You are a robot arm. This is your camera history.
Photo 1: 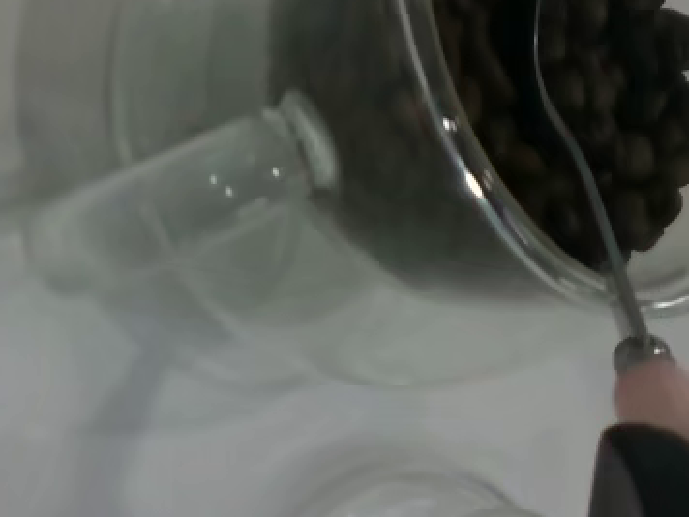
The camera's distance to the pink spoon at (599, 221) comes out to one hundred seventy-three millimetres.
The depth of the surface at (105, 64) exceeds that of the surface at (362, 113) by fifty-two millimetres.
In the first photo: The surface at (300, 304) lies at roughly two hundred thirty-six millimetres from the camera.
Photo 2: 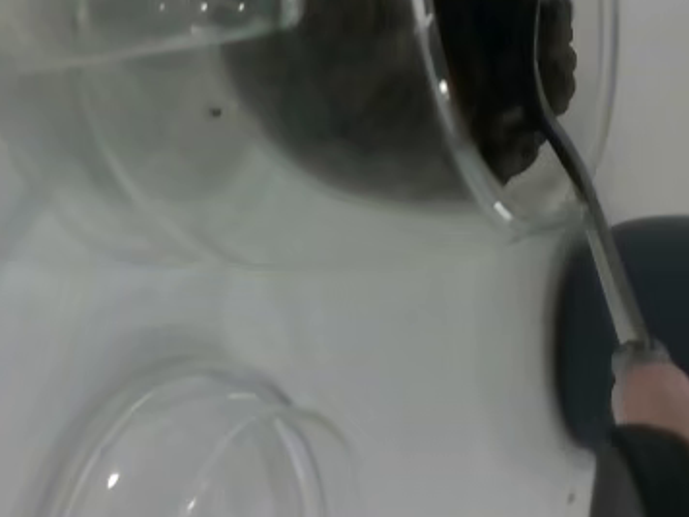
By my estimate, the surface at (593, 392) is four hundred two millimetres from the camera.
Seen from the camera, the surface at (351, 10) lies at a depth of one hundred seventy-one millimetres.
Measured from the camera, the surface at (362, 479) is three hundred seven millimetres away.
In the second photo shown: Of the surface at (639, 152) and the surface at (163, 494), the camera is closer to the surface at (163, 494).
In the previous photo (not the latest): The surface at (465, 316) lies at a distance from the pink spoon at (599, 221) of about ninety-eight millimetres.
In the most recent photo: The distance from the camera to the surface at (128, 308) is two hundred thirty-one millimetres.
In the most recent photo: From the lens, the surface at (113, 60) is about two hundred twenty-six millimetres away.
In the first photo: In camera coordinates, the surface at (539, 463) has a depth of two hundred seventy-seven millimetres.
